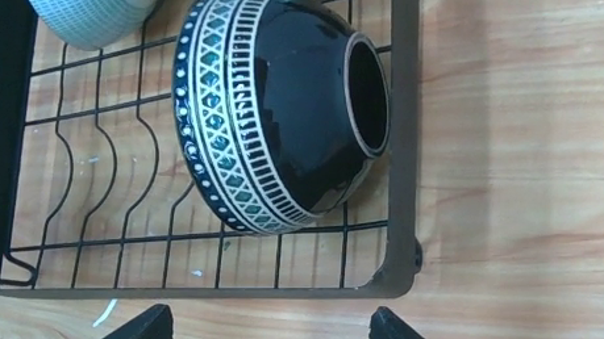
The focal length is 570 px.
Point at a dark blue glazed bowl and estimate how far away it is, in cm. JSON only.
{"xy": [279, 79], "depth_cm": 21.0}
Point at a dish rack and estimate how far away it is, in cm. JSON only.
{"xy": [74, 220], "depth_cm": 39.5}
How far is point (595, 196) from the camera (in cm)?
25.3
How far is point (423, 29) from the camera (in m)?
0.30
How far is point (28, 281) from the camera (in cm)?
40.0
